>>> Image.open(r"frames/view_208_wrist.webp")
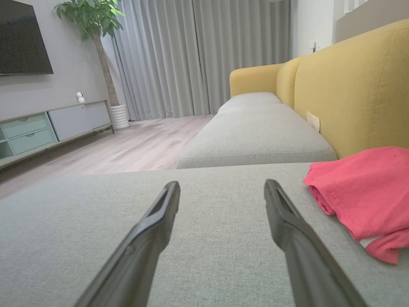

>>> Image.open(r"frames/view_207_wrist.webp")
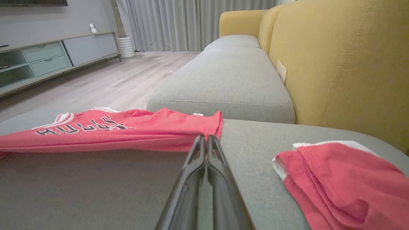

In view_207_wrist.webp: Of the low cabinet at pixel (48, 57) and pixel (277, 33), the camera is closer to pixel (277, 33).
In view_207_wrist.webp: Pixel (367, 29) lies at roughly 30.6 cm from the camera.
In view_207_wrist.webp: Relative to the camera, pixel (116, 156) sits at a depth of 26.4 cm.
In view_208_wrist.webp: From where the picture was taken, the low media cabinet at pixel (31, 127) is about 204.2 cm away.
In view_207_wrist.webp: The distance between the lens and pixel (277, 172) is 21.9 cm.
